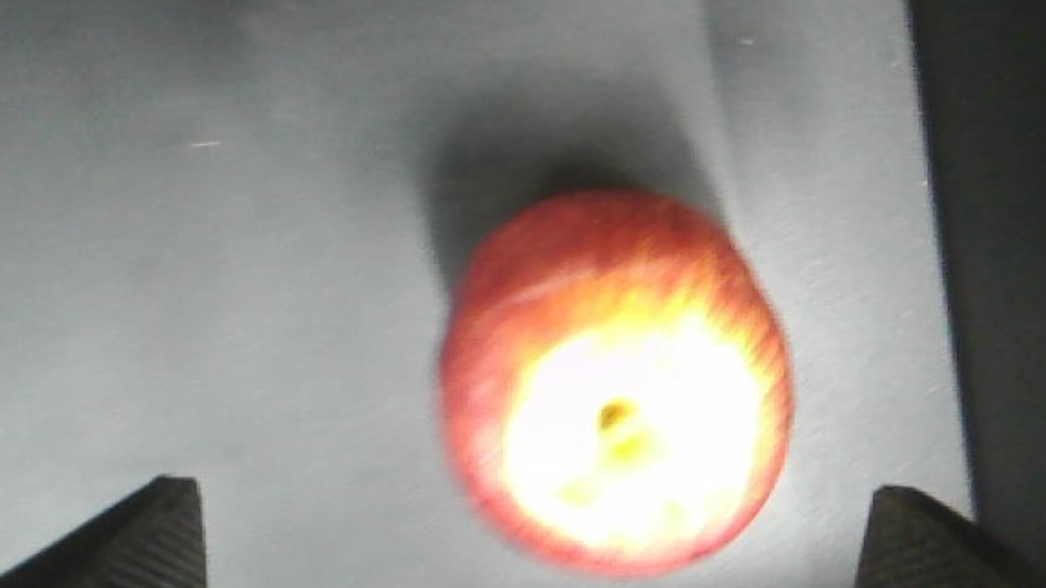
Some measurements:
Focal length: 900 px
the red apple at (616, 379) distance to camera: 16.5 centimeters
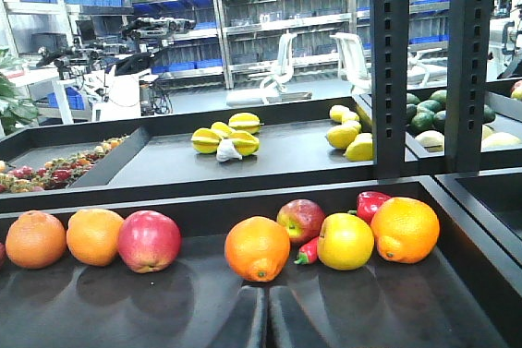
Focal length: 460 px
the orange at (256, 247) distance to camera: 63.8 centimeters
